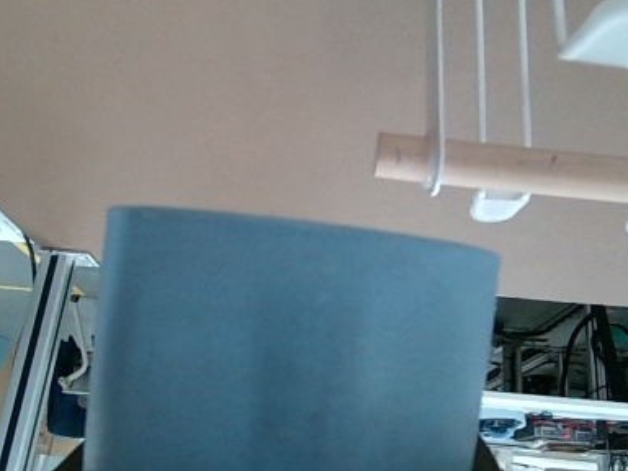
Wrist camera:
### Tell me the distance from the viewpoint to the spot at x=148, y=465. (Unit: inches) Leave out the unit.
4.3

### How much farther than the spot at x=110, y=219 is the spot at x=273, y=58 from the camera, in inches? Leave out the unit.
12.3

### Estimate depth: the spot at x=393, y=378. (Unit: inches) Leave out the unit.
3.7

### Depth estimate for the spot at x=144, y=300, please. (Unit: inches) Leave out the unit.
4.7

